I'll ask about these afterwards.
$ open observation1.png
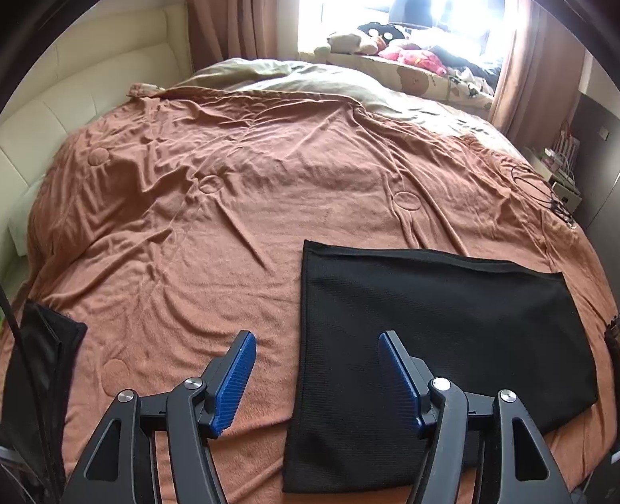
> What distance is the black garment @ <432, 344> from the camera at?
25.4 centimeters
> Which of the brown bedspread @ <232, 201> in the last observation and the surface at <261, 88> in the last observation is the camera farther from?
the surface at <261, 88> in the last observation
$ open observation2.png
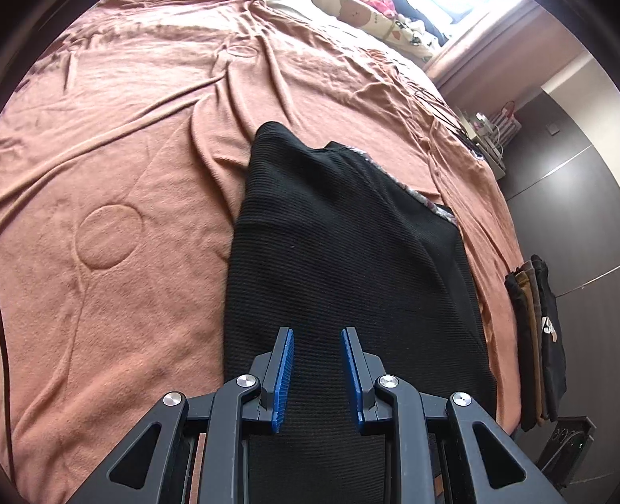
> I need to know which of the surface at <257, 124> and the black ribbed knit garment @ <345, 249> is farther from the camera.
the surface at <257, 124>
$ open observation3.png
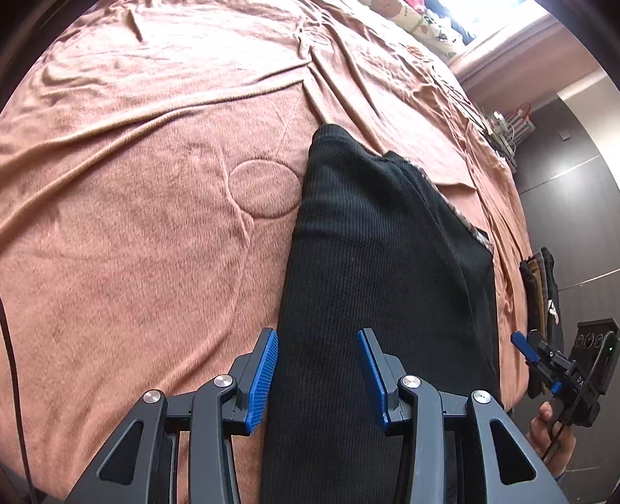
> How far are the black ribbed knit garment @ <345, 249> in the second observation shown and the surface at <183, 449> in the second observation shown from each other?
16.1 centimeters
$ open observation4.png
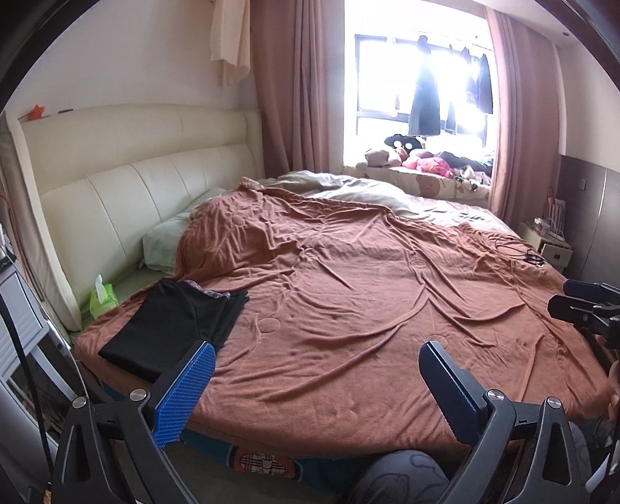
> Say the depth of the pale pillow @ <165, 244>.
72.8 centimeters
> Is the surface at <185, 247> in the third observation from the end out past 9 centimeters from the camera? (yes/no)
yes
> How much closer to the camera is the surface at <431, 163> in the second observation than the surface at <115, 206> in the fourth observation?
21.6 centimeters
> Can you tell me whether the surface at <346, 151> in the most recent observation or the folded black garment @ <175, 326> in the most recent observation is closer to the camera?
the folded black garment @ <175, 326> in the most recent observation
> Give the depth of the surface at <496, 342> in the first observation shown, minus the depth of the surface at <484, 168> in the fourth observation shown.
-139.0 centimeters
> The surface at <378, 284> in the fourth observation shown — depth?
69.2 centimeters
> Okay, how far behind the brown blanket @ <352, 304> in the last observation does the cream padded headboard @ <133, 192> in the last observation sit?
9.6 centimeters
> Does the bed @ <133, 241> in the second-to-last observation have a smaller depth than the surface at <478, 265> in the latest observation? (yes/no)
yes
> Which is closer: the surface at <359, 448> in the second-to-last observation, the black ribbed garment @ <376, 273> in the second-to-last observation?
the surface at <359, 448> in the second-to-last observation
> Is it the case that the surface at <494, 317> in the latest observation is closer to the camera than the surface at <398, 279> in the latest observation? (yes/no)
yes
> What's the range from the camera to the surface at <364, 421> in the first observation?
19.9 centimeters
